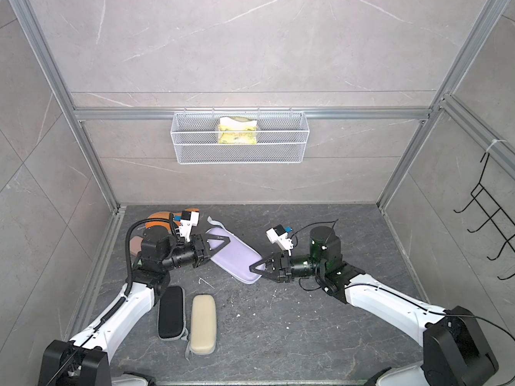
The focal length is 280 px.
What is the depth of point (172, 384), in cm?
80.2
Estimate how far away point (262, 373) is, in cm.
80.8
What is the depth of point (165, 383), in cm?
80.1
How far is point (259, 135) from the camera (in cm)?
89.4
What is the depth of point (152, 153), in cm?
106.5
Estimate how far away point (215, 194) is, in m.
1.23
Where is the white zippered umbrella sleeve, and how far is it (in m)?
(202, 341), 0.822 m
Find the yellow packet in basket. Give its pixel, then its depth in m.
(239, 129), 0.889 m
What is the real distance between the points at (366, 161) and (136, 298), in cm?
98.2
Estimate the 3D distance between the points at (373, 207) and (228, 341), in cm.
86.2
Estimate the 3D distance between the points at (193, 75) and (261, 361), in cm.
87.8
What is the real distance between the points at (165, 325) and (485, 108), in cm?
109.8
